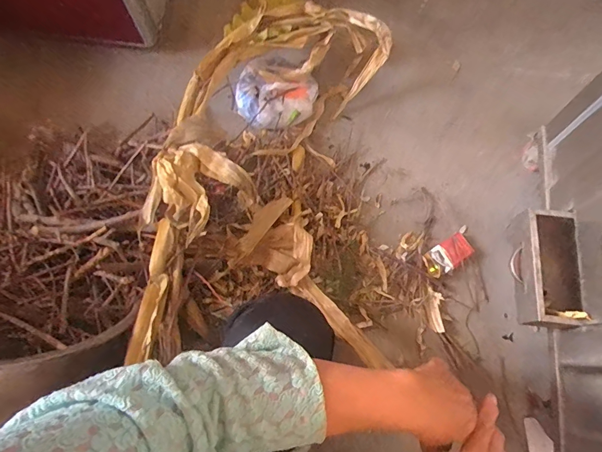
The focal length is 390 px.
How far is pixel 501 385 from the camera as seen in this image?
807 millimetres

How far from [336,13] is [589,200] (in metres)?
0.664

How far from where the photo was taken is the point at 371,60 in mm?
924

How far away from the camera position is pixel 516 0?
111.0cm

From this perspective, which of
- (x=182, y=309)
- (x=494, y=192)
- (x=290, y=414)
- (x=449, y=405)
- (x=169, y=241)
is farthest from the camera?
(x=494, y=192)

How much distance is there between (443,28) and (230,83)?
61.5 centimetres

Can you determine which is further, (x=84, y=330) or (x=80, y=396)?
(x=84, y=330)

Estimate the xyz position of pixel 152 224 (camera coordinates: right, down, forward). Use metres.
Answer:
(-0.275, -0.002, 0.720)

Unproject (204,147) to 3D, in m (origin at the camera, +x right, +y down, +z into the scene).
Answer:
(-0.181, -0.146, 0.729)

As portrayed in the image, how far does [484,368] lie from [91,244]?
82.0 centimetres

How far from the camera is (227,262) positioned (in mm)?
782

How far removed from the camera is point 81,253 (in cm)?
71.6

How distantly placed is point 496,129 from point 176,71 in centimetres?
83.5

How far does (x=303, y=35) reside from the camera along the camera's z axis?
3.017 feet

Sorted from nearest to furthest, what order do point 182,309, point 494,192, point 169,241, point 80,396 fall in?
1. point 80,396
2. point 169,241
3. point 182,309
4. point 494,192

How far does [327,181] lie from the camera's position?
91.6 centimetres

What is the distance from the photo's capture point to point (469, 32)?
3.496 feet

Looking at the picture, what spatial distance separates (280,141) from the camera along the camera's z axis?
943 millimetres

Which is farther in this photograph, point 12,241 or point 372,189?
point 372,189

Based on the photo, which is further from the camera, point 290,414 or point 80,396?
point 290,414

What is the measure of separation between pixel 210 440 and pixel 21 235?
0.655 m

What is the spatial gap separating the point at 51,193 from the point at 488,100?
1.051m

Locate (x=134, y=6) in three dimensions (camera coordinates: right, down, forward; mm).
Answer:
(-358, -473, 838)
